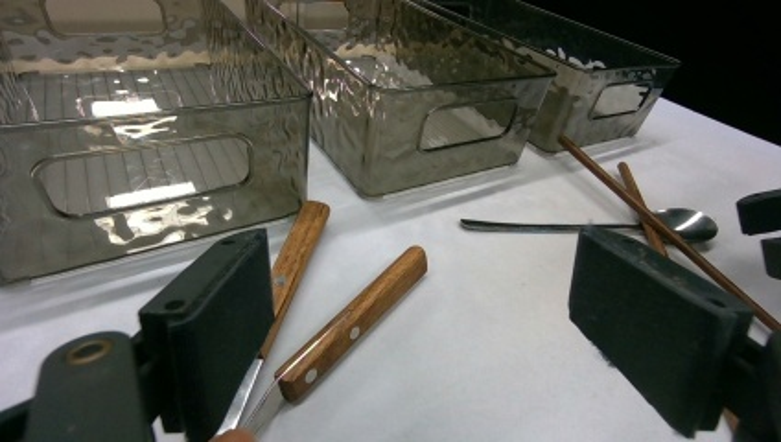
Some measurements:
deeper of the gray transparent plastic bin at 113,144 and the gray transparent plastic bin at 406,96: The gray transparent plastic bin at 406,96
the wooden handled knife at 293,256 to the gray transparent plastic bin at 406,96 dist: 10.8 centimetres
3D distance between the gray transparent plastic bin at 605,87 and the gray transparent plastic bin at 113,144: 34.3 centimetres
